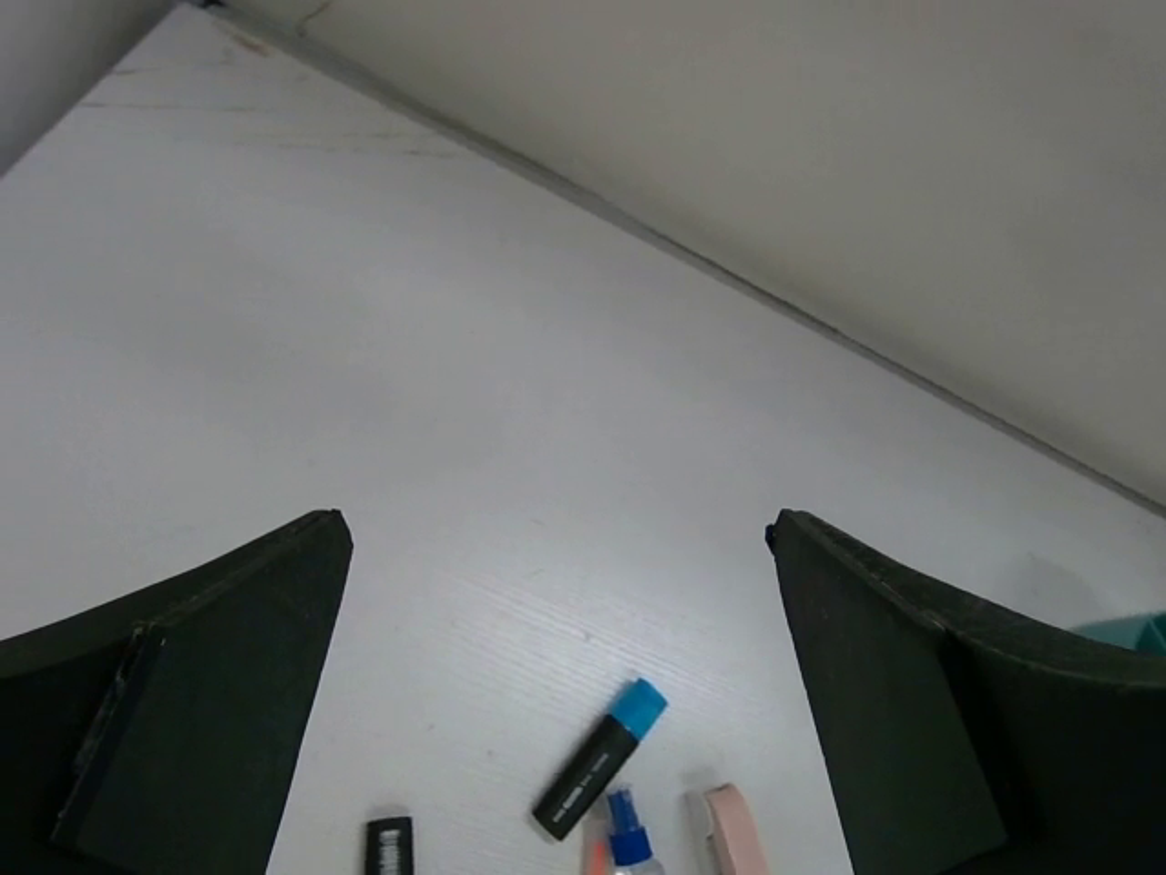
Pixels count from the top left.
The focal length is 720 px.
The true width of the blue-capped marker is 2.7 cm.
Tip to tip, the blue-capped marker measures about 10.4 cm.
The blue-capped marker lies at roughly 44.6 cm from the camera.
